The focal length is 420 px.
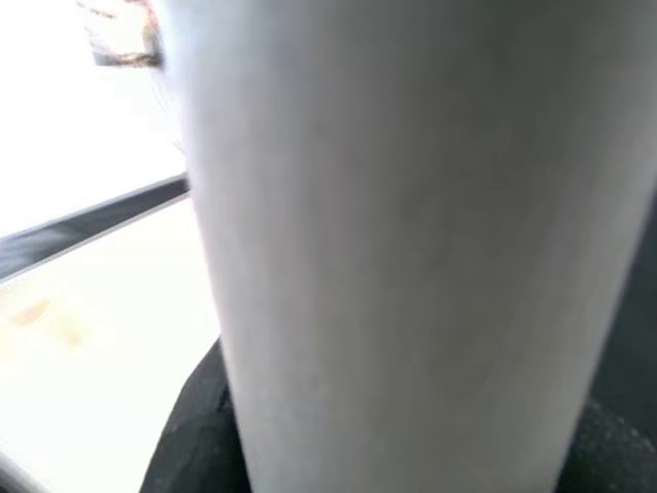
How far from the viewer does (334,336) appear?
0.175 ft

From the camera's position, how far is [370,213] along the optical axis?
0.150 ft

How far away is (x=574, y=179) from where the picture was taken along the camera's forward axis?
1.78 inches

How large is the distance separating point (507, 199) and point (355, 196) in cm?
1.6

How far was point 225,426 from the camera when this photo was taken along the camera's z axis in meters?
0.063

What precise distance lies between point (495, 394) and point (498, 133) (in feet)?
0.116

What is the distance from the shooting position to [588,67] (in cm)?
4.1

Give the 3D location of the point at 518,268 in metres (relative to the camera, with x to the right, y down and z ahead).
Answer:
(0.022, 0.003, 0.048)

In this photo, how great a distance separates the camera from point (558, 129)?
0.140ft

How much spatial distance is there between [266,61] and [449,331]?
38 mm

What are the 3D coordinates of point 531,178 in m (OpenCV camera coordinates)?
(0.022, -0.007, 0.044)

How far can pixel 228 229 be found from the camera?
0.055 meters

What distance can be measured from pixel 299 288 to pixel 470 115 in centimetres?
2.8

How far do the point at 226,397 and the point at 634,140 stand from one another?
64mm

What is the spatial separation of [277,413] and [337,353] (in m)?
0.016

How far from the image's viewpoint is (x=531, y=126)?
4.2 cm

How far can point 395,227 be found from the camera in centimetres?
4.6

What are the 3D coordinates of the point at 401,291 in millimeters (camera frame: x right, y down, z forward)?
(9, 6, 49)
